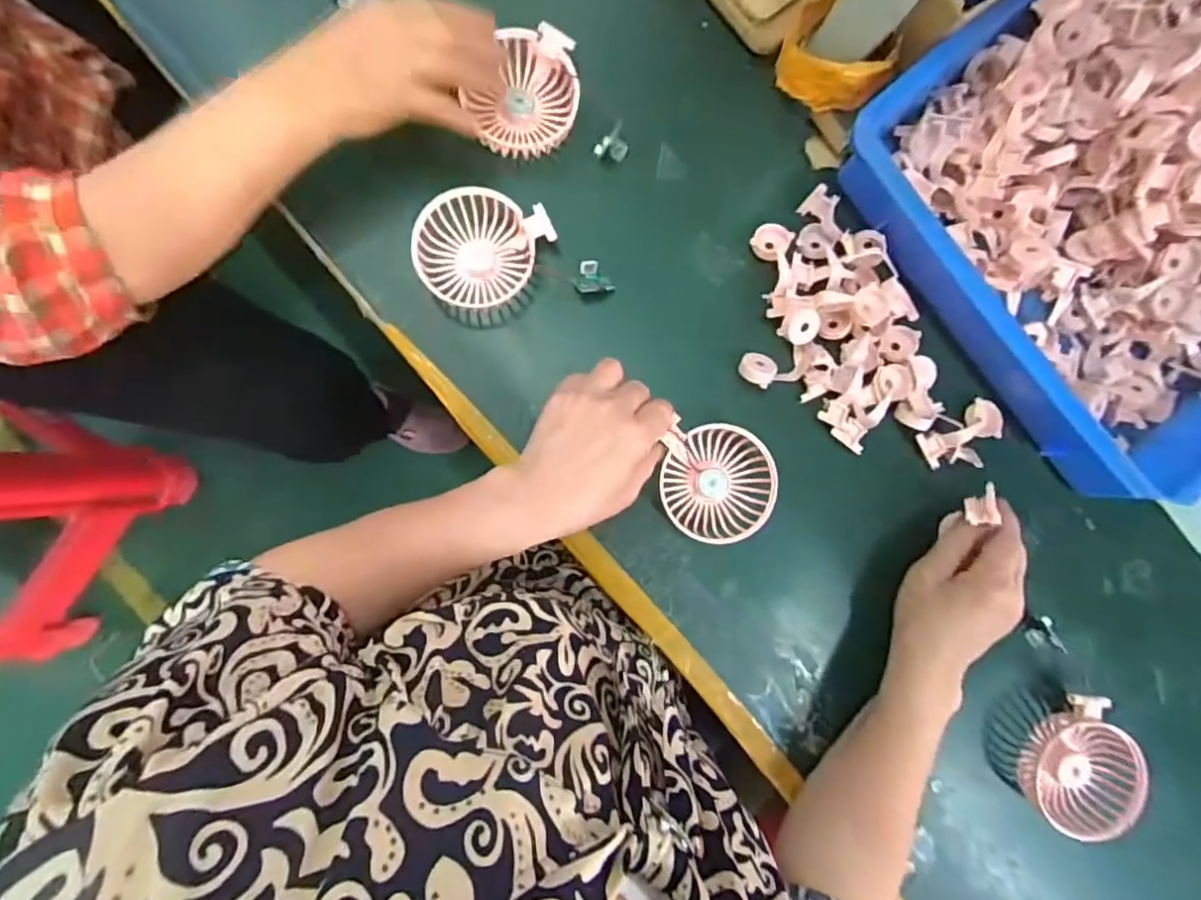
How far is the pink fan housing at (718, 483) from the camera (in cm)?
47.3
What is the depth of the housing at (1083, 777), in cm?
47.7
